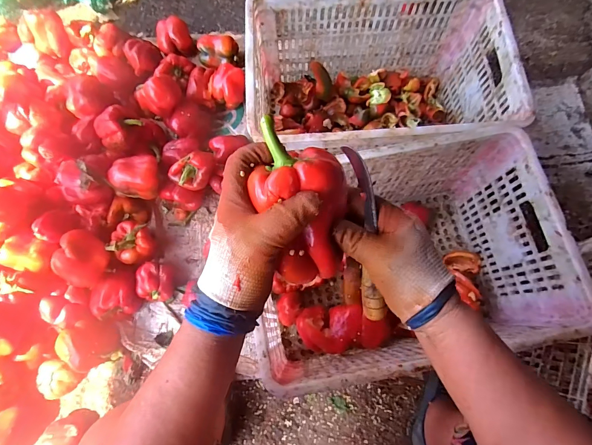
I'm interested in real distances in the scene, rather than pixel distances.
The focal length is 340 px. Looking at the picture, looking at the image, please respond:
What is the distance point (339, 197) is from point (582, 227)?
0.852 m

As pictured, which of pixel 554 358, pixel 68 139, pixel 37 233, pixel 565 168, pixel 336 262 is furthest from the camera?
pixel 565 168

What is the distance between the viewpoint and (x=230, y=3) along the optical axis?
104.8 cm

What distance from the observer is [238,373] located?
0.736m

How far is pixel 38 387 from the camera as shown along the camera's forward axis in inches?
27.56

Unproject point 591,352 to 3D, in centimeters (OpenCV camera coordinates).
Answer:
(43.1, 18.9, 49.2)

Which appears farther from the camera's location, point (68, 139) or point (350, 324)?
point (68, 139)

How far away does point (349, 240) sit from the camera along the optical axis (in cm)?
30.3

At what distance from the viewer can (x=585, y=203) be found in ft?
2.785

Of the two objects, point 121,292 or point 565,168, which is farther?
point 565,168

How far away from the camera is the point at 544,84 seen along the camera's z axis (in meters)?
0.955

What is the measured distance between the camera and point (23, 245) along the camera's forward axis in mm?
673

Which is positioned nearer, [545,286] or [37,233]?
[545,286]

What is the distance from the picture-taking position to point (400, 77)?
895mm

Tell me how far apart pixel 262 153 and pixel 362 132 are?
1.118 feet

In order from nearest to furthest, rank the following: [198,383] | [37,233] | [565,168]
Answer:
[198,383]
[37,233]
[565,168]

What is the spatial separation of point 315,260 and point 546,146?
915 millimetres

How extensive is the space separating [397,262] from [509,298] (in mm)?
539

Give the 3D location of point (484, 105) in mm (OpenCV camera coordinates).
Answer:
(407, -252, 727)

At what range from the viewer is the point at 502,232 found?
0.669m

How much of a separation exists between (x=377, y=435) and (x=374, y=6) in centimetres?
91.4

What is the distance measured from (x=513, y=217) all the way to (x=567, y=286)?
149mm

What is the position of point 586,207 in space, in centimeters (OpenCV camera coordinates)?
(72.5, -3.7, 84.2)
